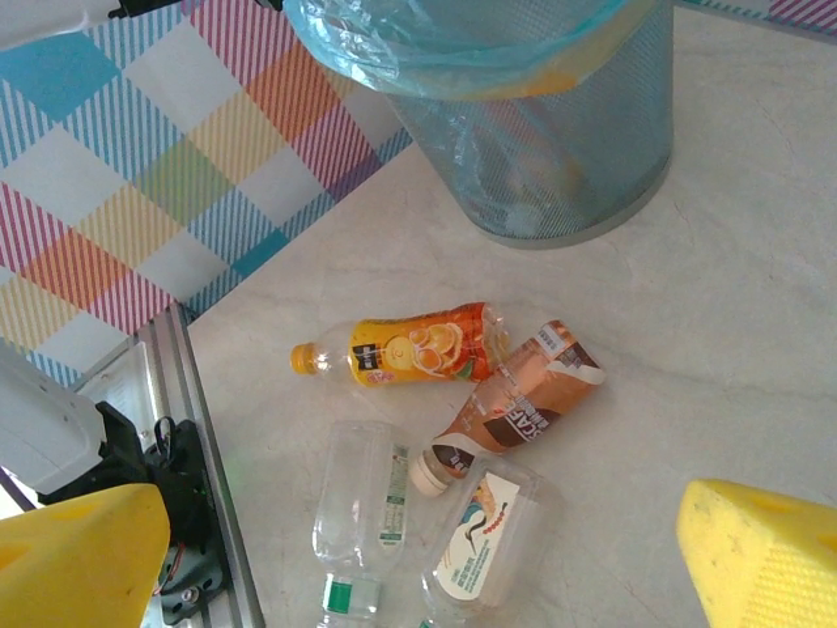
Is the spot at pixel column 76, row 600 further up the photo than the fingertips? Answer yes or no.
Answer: No
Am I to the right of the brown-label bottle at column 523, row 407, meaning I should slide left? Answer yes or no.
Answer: No
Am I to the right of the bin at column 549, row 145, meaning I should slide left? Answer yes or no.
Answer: No
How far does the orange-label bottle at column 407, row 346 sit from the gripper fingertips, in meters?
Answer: Roughly 0.333 m
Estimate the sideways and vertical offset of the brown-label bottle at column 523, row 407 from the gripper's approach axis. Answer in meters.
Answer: Right by 0.076 m, then down by 0.145 m
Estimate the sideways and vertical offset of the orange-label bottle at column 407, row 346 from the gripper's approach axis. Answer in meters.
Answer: Left by 0.007 m, then down by 0.138 m
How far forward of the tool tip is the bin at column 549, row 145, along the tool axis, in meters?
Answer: Roughly 0.318 m
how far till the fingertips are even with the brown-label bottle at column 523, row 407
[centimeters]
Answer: Roughly 22.8 cm
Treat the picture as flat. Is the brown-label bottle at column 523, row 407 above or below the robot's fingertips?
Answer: Above
